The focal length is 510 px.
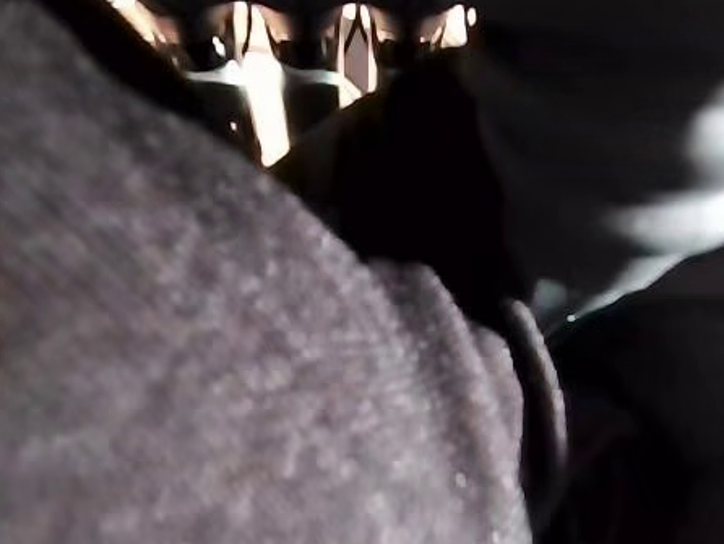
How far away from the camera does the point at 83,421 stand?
0.046 m

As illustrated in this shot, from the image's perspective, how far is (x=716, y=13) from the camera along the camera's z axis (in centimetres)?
4.9

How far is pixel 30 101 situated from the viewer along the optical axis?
0.051m

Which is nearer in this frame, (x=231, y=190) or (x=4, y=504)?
(x=4, y=504)

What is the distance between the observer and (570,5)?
0.177ft

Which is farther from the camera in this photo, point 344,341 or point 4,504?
point 344,341

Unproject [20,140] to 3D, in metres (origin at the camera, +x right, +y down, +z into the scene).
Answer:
(-0.035, -0.013, 0.051)

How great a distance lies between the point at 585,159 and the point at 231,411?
0.051m

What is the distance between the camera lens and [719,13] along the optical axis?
4.9 cm

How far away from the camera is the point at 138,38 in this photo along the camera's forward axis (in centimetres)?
6.6

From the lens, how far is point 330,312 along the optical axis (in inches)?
2.51

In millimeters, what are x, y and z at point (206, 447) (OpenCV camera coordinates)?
(-15, 17, 48)

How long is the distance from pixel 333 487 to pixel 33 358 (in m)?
0.033

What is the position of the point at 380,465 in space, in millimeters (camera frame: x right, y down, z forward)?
(2, 23, 59)

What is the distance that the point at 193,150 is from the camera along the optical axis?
6.1cm

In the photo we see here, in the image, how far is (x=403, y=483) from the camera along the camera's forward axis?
6.0 cm

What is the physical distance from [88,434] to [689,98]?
0.226 ft

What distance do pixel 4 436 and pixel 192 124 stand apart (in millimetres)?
40

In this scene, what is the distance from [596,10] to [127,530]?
0.065 m

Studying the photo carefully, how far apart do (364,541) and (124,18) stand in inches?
2.75
